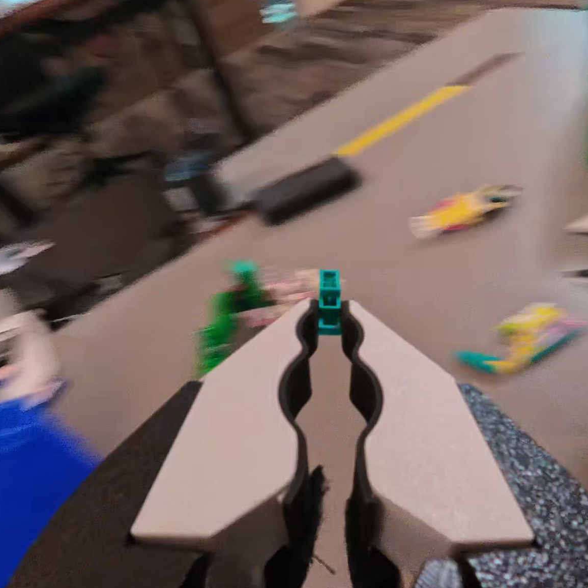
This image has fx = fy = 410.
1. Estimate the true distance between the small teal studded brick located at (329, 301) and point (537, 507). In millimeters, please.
Straight line: 94 millimeters.
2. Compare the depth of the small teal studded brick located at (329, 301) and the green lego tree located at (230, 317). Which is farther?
The green lego tree is the farther one.
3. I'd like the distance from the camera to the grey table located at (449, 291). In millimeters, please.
The depth is 354 millimeters.
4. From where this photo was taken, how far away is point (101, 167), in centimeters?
Estimated at 239.9 centimeters.
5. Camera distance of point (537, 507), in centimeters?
6.1 centimeters from the camera.
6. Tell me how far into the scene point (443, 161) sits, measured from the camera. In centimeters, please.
Depth: 49.9 centimeters.
